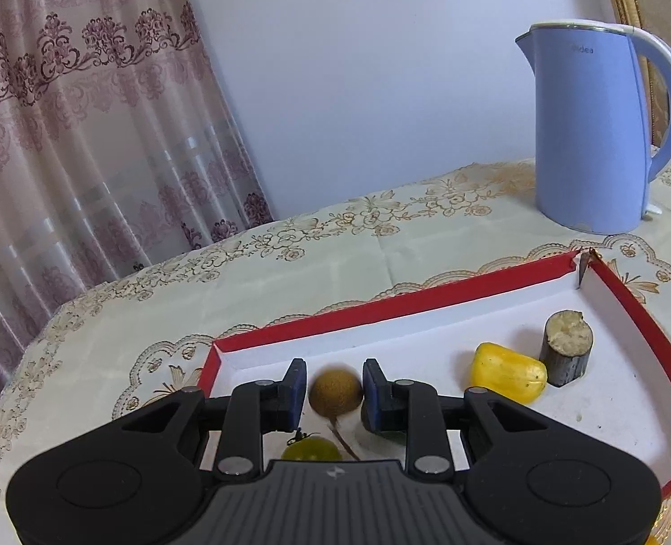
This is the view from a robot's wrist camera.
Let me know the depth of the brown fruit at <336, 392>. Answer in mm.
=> 130 mm or so.
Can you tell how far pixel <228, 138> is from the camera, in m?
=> Close to 1.114 m.
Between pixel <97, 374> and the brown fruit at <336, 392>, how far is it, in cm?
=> About 35.4 cm, straight-line.
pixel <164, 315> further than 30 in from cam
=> nope
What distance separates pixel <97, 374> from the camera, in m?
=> It's 0.320 m away.
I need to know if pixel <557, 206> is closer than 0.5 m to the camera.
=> yep
